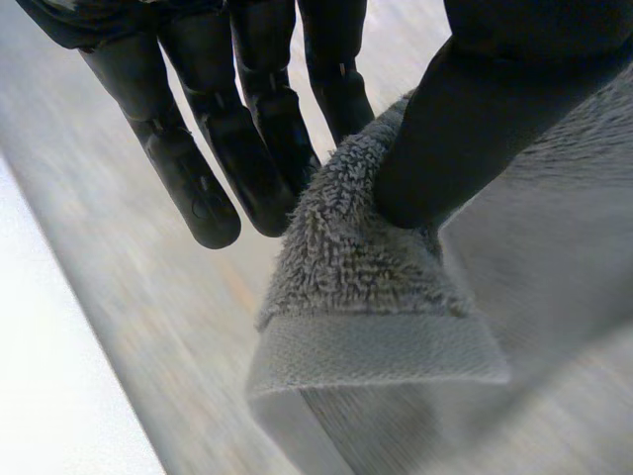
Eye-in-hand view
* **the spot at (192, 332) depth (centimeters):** 59.3
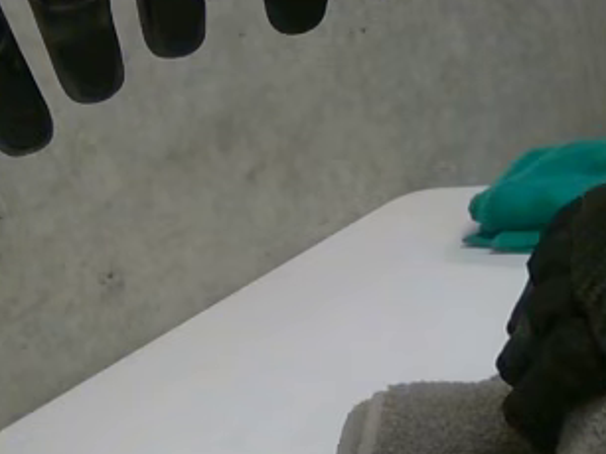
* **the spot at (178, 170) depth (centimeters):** 80.0
